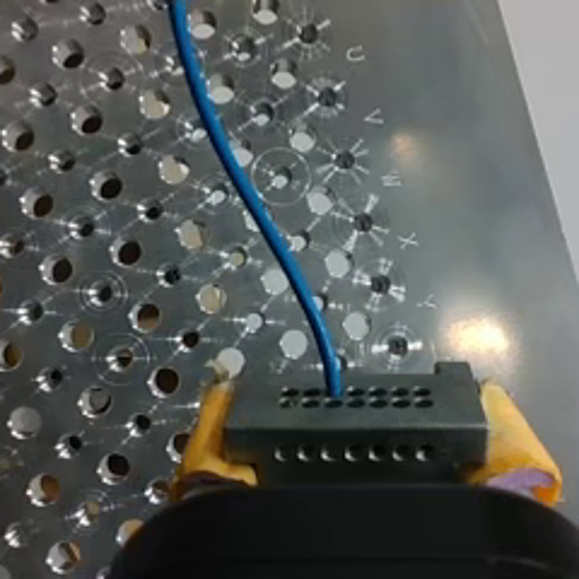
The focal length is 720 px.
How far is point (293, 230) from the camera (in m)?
0.22
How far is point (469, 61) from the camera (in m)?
0.23
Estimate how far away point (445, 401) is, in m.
0.11
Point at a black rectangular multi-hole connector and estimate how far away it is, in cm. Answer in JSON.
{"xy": [399, 433], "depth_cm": 10.2}
